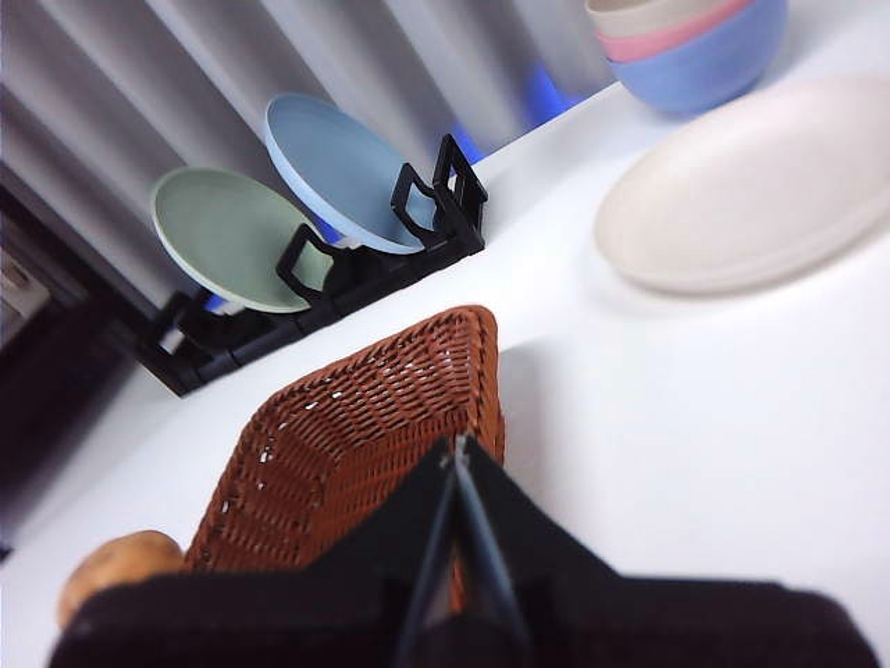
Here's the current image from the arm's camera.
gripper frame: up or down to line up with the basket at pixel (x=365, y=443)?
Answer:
Down
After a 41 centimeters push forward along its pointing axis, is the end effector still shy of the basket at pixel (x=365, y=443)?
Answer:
No
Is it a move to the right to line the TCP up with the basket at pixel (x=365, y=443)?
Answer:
No
